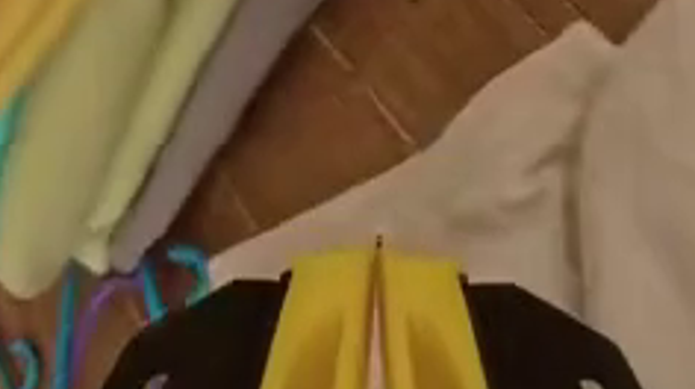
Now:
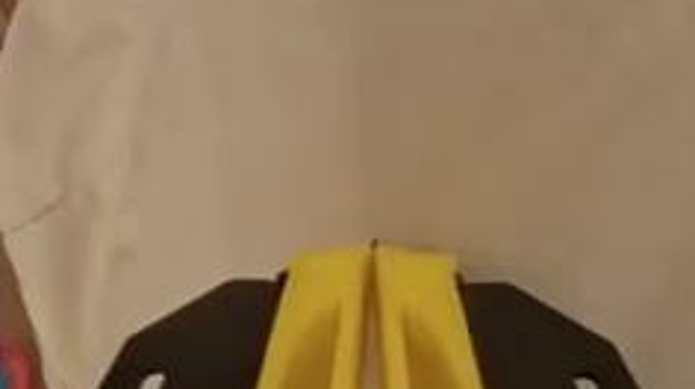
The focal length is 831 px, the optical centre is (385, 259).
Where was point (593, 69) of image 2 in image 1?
out of view
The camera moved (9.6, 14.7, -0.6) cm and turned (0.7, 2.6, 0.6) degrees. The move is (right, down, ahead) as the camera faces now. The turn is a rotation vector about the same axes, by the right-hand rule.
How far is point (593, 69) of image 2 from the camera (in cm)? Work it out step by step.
In image 1: out of view, so can't triangulate
Estimated depth ≈ 14.5 cm
